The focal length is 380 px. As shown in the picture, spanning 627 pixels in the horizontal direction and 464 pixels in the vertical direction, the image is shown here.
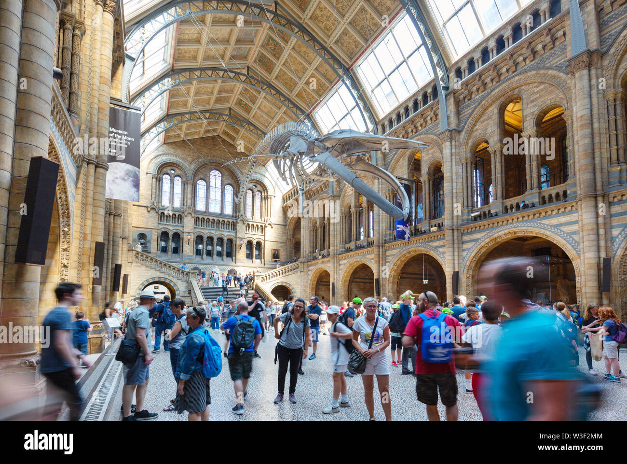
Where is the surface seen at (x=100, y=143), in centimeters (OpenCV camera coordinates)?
(-590, -244, 1055)

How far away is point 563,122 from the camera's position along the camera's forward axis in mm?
19156

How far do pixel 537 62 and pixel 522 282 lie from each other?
53.2ft

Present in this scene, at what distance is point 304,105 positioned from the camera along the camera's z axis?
27562 mm

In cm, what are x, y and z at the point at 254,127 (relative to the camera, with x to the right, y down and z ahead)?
(-501, -894, 3259)

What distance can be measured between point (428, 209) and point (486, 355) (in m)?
18.7

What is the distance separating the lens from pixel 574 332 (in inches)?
270

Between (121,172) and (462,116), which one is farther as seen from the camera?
(462,116)

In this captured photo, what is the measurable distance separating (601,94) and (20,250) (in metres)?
15.5

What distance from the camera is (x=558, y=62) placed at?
1370 cm

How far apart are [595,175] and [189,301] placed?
25.5 metres

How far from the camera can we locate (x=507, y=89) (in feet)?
51.6

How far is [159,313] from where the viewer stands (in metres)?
9.73

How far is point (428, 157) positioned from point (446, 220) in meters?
4.18

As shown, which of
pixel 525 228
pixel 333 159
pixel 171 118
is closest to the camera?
pixel 333 159

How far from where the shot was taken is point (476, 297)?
8.30 m

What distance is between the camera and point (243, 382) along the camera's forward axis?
529 centimetres

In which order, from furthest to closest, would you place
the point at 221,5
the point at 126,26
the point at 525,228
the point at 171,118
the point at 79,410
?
the point at 171,118, the point at 221,5, the point at 126,26, the point at 525,228, the point at 79,410

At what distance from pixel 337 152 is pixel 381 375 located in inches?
289

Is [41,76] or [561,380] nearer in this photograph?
[561,380]

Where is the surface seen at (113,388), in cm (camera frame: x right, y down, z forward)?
(-314, 246, 599)

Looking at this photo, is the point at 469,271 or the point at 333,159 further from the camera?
the point at 469,271
